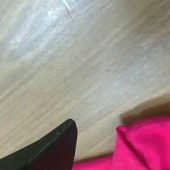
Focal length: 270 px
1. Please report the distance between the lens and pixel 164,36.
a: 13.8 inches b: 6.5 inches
b
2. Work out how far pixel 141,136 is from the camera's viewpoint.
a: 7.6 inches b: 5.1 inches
a
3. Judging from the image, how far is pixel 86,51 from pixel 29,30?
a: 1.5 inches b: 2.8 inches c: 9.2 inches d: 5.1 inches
a
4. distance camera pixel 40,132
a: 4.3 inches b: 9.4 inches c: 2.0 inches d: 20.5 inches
b
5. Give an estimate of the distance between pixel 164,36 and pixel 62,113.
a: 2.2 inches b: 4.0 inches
b
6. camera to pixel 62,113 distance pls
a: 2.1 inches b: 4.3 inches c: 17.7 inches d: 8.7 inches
d
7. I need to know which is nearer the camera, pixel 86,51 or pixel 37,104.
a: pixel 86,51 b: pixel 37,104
a
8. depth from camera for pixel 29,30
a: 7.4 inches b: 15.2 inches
a
